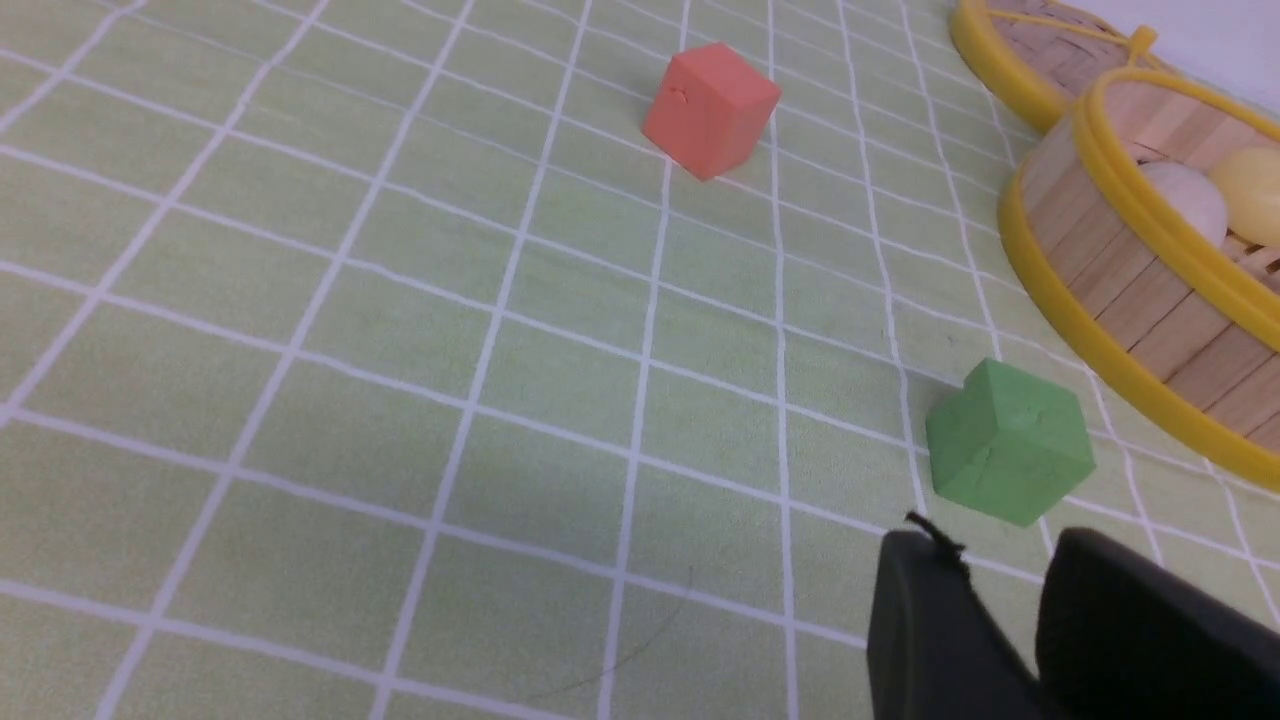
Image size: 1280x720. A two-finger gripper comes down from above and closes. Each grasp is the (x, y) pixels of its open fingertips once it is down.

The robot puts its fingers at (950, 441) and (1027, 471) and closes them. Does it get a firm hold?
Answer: No

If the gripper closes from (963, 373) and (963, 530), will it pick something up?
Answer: Yes

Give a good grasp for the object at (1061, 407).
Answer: [[886, 402], [1088, 508]]

